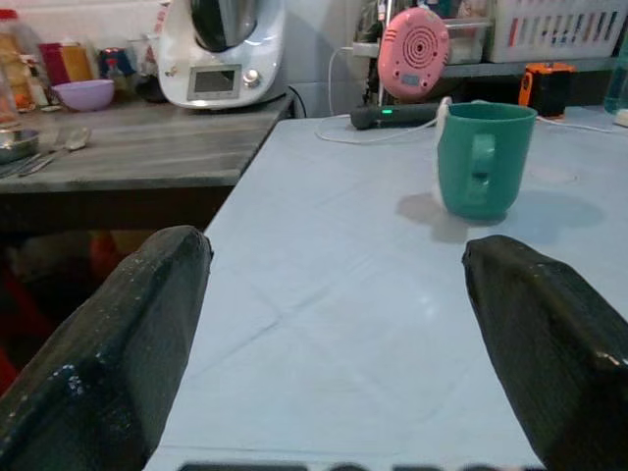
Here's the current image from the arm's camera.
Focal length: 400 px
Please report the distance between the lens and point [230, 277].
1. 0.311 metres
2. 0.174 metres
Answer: 1. 0.311 metres
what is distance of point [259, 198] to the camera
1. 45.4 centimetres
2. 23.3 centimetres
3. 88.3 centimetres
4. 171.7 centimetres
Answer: 1. 45.4 centimetres
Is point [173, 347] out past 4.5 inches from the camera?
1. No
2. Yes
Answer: 1. No
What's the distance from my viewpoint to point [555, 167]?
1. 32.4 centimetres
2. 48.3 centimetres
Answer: 2. 48.3 centimetres
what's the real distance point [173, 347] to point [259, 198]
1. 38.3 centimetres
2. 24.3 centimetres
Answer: 1. 38.3 centimetres
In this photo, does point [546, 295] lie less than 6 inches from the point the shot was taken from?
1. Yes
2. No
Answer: 1. Yes
